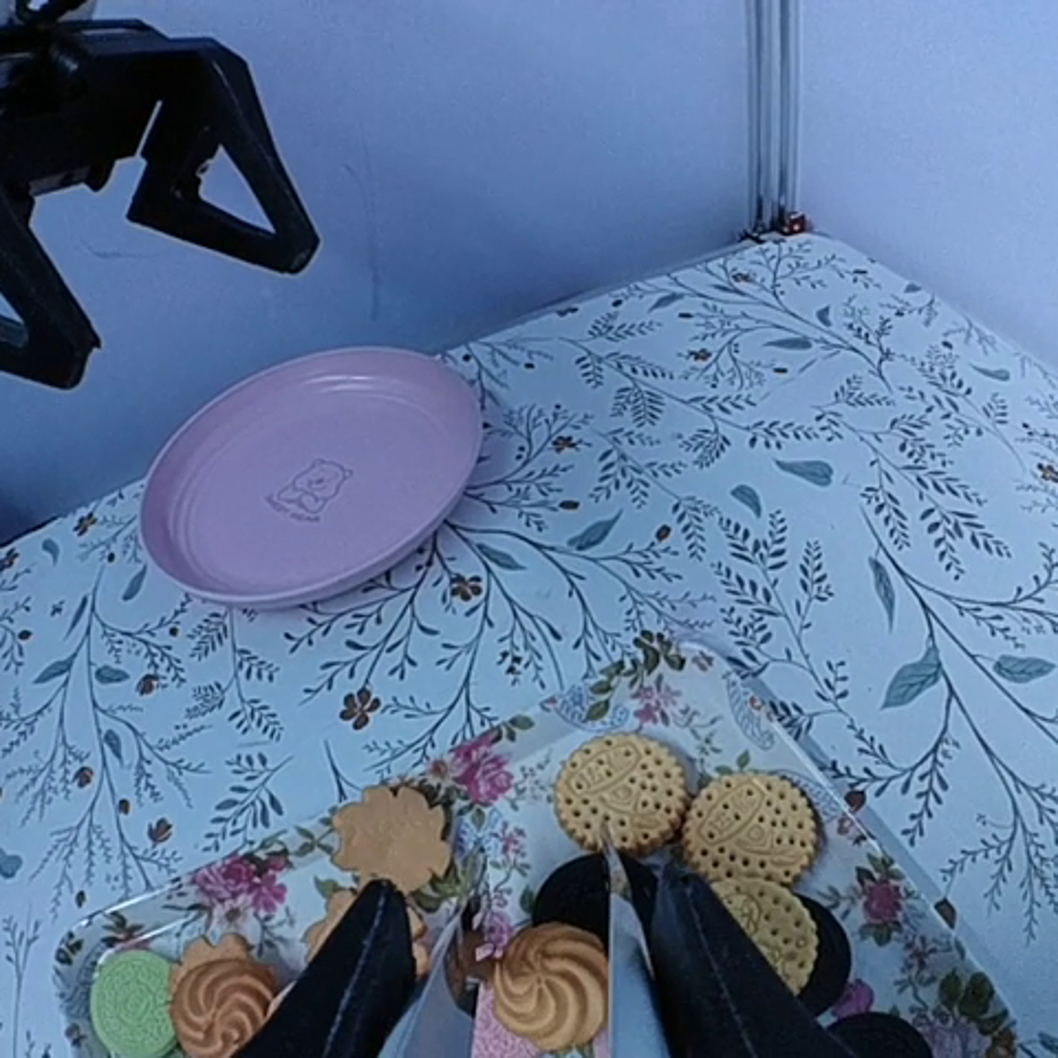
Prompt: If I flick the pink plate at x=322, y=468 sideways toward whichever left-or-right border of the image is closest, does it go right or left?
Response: left

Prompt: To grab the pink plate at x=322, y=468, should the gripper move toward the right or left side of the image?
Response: left

